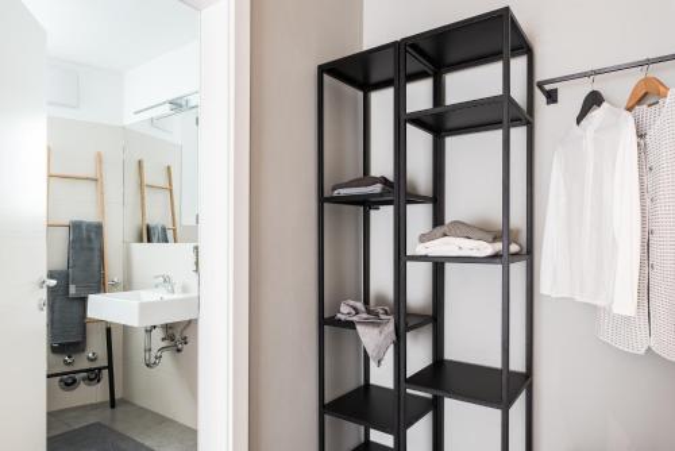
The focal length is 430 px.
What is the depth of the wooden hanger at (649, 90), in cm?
129.3
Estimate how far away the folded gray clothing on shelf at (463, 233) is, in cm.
144.5
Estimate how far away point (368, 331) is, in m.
1.512
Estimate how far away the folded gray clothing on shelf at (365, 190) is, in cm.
160.1
